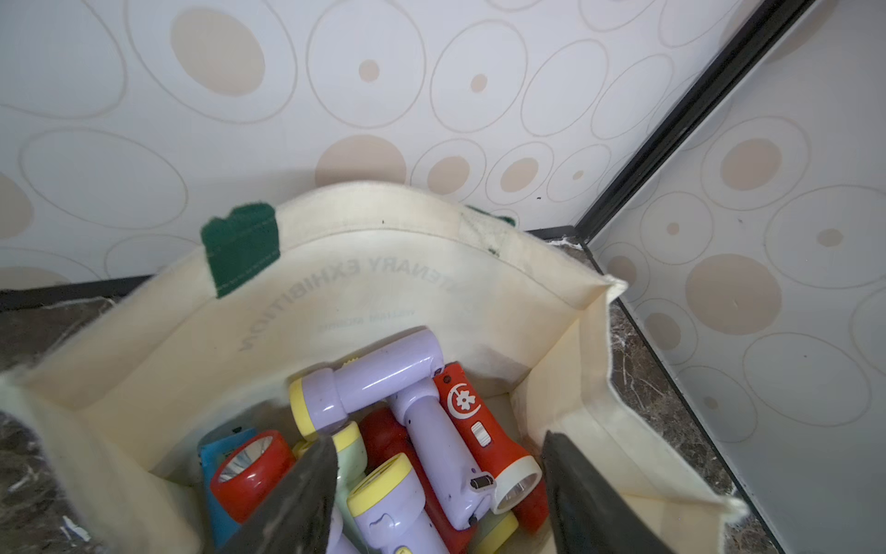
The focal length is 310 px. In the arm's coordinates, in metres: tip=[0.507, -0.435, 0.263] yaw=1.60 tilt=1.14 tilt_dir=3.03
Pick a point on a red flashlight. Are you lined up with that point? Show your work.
Red flashlight: pixel (260, 462)
Going straight down, the gripper lands at: (384, 491)
Error right in the image ≈ -0.077 m
Error up in the image ≈ 0.014 m
Image right, in the arm's axes = (cos(yaw), sin(yaw)) = (cos(1.60), sin(1.60)) = (-0.029, 1.000)
Image up, in the arm's axes = (-sin(yaw), cos(yaw)) = (-1.000, -0.029)
Move = error right × image right + error up × image up = -0.077 × (-0.029, 1.000) + 0.014 × (-1.000, -0.029) = (-0.012, -0.077) m
New position = tip + move = (0.507, -0.435) + (-0.012, -0.077) = (0.495, -0.512) m
Length of the move = √((-0.012)² + (-0.077)²) = 0.078 m
Lined up (within 0.02 m)? 0.078 ≥ 0.02, so no
